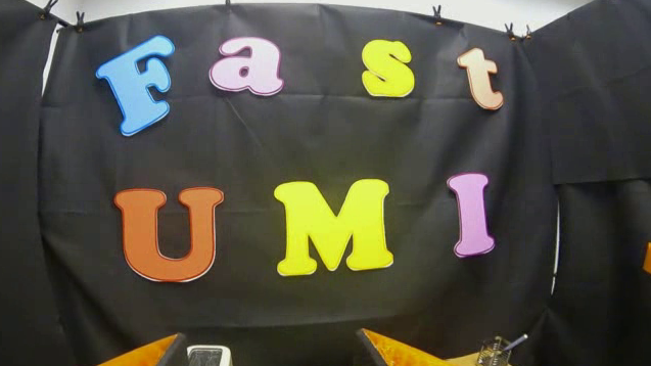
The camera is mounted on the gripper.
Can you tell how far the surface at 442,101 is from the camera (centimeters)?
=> 102.0
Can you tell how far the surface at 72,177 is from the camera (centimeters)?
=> 75.0
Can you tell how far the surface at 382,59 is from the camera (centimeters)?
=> 102.0
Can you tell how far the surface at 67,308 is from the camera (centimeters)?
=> 66.3
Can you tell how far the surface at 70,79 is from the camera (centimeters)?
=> 79.3
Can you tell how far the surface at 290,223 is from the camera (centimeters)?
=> 87.8
